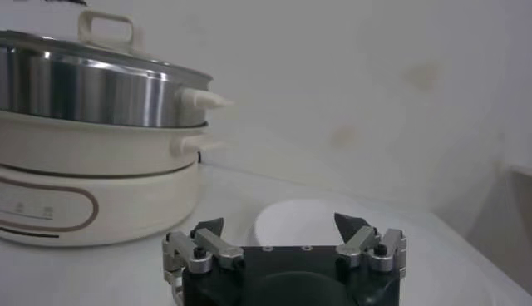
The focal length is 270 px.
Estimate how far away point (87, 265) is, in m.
0.297
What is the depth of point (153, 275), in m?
0.299
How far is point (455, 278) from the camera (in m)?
0.371
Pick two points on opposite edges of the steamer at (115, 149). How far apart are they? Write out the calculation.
Real size ≈ 21.7 cm
Edge pixels: (115, 51), (115, 243)
Apparent size = 243 − 51 = 192 px
